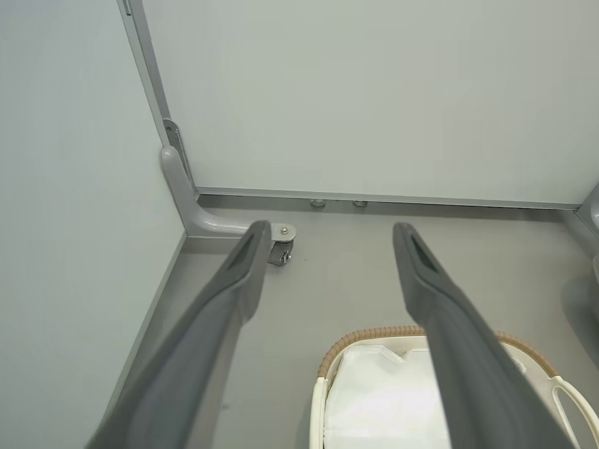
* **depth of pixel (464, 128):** 22.2 inches
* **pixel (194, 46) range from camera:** 19.1 inches
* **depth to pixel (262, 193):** 27.5 inches
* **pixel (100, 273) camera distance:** 14.3 inches
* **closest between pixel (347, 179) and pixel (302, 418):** pixel (302, 418)
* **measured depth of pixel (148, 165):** 17.7 inches
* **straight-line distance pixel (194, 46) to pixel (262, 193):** 12.3 inches
